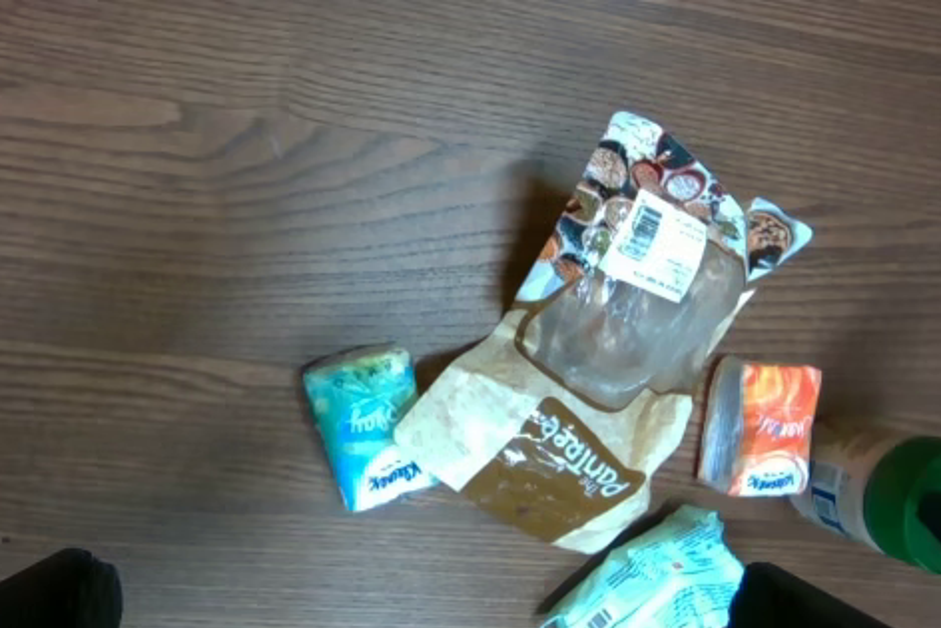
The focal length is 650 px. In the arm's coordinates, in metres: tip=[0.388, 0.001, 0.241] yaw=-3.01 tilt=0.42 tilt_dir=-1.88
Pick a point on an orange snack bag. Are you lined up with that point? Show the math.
Orange snack bag: at (760, 415)
Spot straight below the gripper: (330, 397)
Offset right in the image ≈ 0.231 m
Offset up in the image ≈ -0.012 m
Image right, in the arm's axes = (cos(yaw), sin(yaw)) = (cos(-3.01), sin(-3.01)) = (-0.991, -0.131)
Image up, in the arm's axes = (-sin(yaw), cos(yaw)) = (0.131, -0.991)
Move = offset right · image right + offset up · image up = 0.231 · (-0.991, -0.131) + (-0.012) · (0.131, -0.991) = (-0.230, -0.018) m
New position = tip + move = (0.388, 0.001) + (-0.230, -0.018) = (0.158, -0.017) m
Length of the move = √((-0.230)² + (-0.018)²) = 0.231 m
Lined up (within 0.02 m)? 0.231 ≥ 0.02, so no
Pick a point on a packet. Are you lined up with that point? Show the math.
Packet: at (648, 605)
Spot straight below the gripper: (330, 397)
Offset right in the image ≈ 0.177 m
Offset up in the image ≈ -0.120 m
Image right, in the arm's axes = (cos(yaw), sin(yaw)) = (cos(-3.01), sin(-3.01)) = (-0.991, -0.131)
Image up, in the arm's axes = (-sin(yaw), cos(yaw)) = (0.131, -0.991)
Move = offset right · image right + offset up · image up = 0.177 · (-0.991, -0.131) + (-0.120) · (0.131, -0.991) = (-0.191, 0.096) m
New position = tip + move = (0.388, 0.001) + (-0.191, 0.096) = (0.197, 0.097) m
Length of the move = √((-0.191)² + 0.096²) = 0.214 m
Lined up (within 0.02 m)? 0.214 ≥ 0.02, so no
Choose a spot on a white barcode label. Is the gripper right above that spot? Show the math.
White barcode label: at (652, 256)
Spot straight below the gripper: (330, 397)
Offset right in the image ≈ 0.144 m
Offset up in the image ≈ 0.068 m
Image right, in the arm's axes = (cos(yaw), sin(yaw)) = (cos(-3.01), sin(-3.01)) = (-0.991, -0.131)
Image up, in the arm's axes = (-sin(yaw), cos(yaw)) = (0.131, -0.991)
Move = offset right · image right + offset up · image up = 0.144 · (-0.991, -0.131) + 0.068 · (0.131, -0.991) = (-0.134, -0.086) m
New position = tip + move = (0.388, 0.001) + (-0.134, -0.086) = (0.254, -0.085) m
Length of the move = √((-0.134)² + (-0.086)²) = 0.159 m
Lined up (within 0.02 m)? 0.159 ≥ 0.02, so no
